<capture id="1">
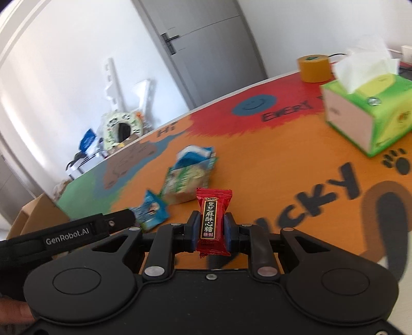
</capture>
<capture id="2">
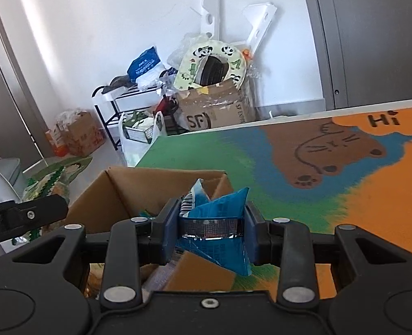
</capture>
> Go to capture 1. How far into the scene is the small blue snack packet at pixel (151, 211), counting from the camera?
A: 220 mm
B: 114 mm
A
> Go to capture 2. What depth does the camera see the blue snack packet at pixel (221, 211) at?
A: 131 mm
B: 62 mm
A
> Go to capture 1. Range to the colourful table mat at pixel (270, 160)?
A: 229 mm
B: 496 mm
A
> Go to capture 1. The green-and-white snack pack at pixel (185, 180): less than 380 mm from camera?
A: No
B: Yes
B
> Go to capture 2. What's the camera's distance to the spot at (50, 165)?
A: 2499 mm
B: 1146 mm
A
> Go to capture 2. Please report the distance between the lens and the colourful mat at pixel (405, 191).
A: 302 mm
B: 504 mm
A
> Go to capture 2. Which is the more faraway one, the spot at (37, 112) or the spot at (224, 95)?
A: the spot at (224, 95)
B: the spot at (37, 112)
B
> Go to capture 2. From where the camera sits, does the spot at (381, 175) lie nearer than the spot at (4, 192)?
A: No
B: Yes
B
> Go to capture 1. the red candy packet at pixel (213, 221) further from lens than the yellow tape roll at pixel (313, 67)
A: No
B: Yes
A
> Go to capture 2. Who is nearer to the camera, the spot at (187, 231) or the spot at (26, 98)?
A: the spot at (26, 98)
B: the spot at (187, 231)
B
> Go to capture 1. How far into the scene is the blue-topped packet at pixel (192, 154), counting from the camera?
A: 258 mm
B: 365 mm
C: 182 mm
A
